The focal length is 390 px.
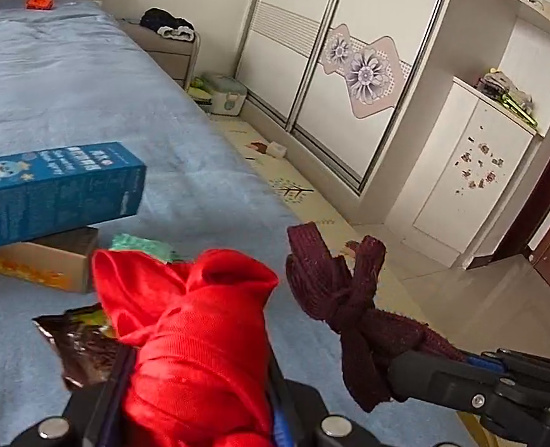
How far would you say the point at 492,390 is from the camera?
120 millimetres

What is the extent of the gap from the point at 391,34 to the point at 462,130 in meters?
0.459

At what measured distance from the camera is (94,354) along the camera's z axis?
192 millimetres

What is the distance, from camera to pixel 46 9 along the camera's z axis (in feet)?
3.671

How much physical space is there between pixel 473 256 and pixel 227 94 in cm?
152.4

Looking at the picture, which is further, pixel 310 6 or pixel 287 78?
pixel 287 78

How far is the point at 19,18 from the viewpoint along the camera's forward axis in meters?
0.951

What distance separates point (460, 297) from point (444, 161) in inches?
22.09

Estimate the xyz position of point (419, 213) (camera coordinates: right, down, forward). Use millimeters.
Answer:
(626, -51, 1601)

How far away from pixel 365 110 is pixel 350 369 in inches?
60.25

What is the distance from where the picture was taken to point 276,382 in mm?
94

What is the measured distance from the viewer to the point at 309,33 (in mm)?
1736

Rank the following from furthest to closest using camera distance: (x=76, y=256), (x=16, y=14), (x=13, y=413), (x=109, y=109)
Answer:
(x=16, y=14) > (x=109, y=109) > (x=76, y=256) > (x=13, y=413)

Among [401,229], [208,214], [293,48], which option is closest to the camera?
[208,214]

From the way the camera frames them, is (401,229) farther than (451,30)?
Yes

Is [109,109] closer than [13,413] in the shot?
No

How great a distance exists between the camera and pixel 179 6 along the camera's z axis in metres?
1.860

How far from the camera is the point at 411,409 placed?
0.269 meters

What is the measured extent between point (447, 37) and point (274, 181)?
0.945m

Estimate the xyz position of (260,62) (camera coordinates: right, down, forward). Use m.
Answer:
(-0.050, -0.896, 2.053)

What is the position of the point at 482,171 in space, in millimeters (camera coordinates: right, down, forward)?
(857, -222, 1421)

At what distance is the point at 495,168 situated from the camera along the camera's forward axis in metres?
1.395

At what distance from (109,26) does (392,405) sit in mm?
1246
